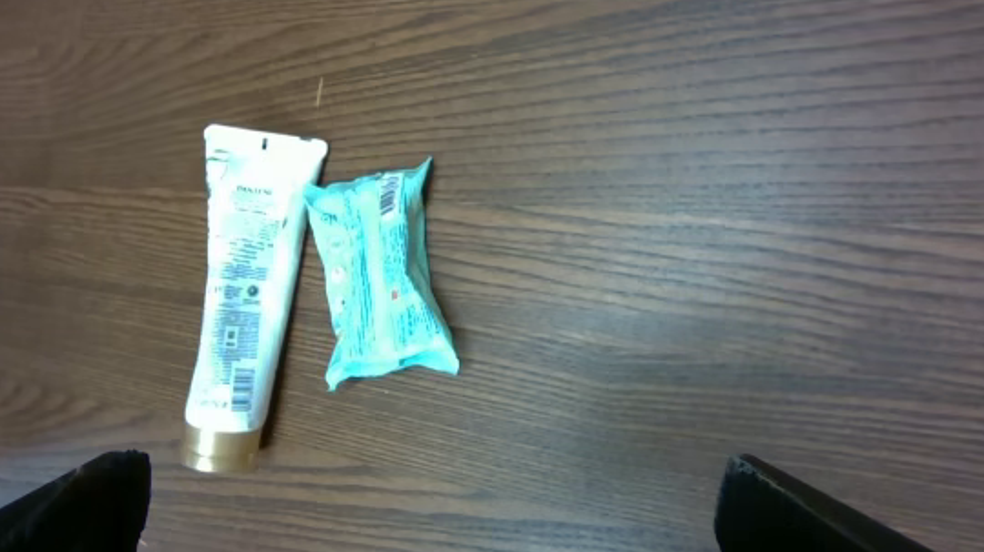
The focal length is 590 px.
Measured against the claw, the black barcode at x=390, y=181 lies left.
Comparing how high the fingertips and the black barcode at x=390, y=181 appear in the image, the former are lower.
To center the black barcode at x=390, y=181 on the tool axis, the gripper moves 2.4 cm left and 2.7 cm down.
